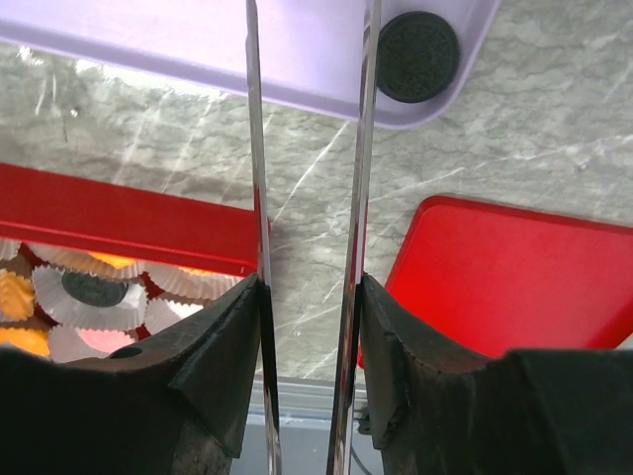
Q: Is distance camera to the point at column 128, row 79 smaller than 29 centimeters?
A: Yes
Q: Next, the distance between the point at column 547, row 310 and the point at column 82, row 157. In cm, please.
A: 39.4
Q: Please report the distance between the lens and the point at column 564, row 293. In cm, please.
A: 34.0
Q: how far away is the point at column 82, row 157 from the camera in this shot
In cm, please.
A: 24.9
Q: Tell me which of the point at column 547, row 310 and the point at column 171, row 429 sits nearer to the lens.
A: point at column 171, row 429
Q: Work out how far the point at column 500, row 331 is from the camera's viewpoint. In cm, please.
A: 37.0
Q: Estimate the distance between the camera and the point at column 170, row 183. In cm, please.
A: 26.2
